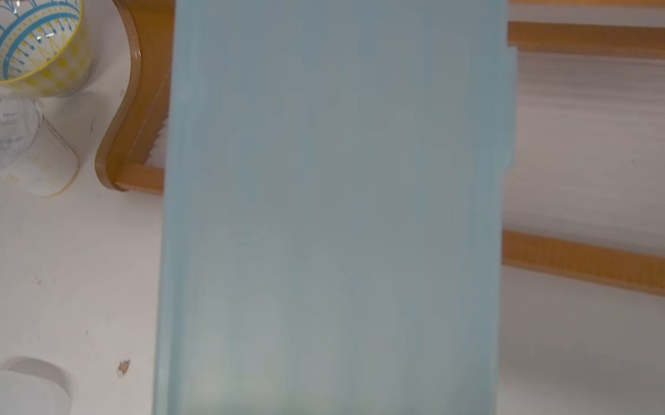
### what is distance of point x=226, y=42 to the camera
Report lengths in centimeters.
I'd estimate 8.4cm.

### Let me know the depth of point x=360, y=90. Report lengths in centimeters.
8.6cm or so.

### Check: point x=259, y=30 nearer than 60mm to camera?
No

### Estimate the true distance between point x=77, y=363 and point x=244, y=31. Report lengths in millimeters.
Somewhere around 280mm.

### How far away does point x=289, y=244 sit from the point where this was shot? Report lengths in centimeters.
7.8cm or so.

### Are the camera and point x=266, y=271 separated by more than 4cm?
Yes

